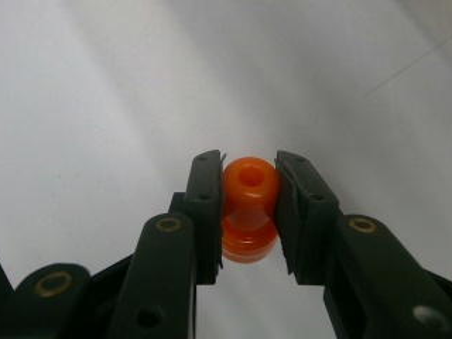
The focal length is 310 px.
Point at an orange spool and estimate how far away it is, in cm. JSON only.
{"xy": [249, 205], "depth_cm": 9.4}
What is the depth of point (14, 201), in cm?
16.7
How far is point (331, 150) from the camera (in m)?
0.156
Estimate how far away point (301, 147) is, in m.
0.158
